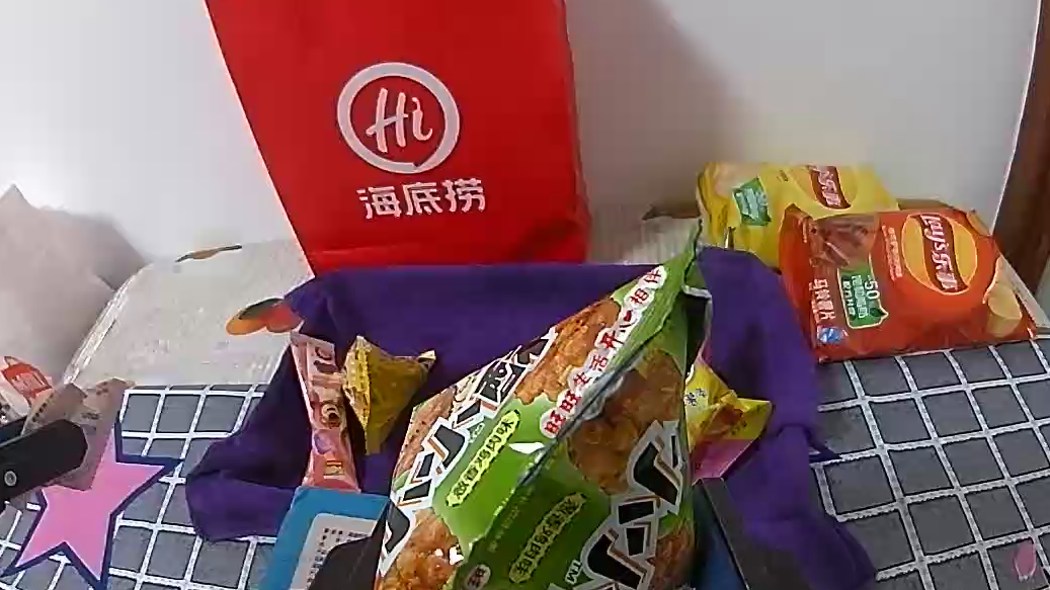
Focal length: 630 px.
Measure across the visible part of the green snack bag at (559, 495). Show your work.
Actual size ≈ 4.5 cm
Opposite edges: (391, 488), (688, 501)
Apparent size = √((688 − 391)² + (501 − 488)²) = 297 px
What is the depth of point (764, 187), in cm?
46.1
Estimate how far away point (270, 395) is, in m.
0.379
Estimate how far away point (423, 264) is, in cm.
47.5
